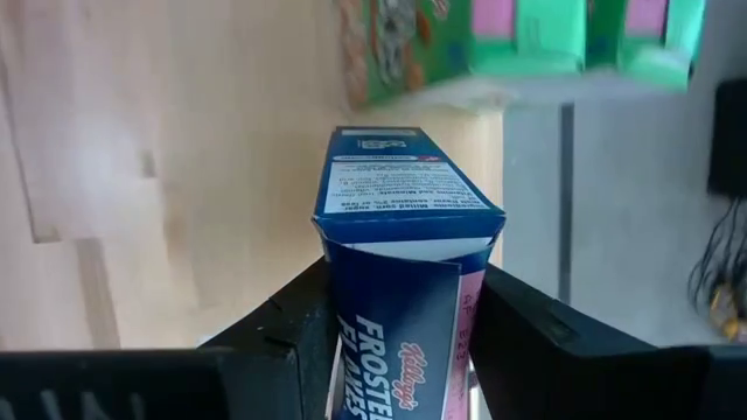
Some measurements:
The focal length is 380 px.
Prompt: Seen in this image, does the green box at (x=644, y=30) lie right or left of the gripper?
Response: right

Prompt: To get to the blue cereal box at (x=409, y=222) in this view, which way must the green box at (x=644, y=30) slide, left or right?
Response: left

Prompt: To get to the blue cereal box at (x=409, y=222), which way along the depth axis does the green box at (x=644, y=30) move, closer to the camera or farther from it?
Response: closer

Prompt: To move toward the blue cereal box at (x=409, y=222), should the gripper go up or down in the image?
Response: up

Prompt: On the screen, to get to the green box at (x=644, y=30), which vertical direction does the blue cereal box at (x=409, y=222) need to take?
Response: up

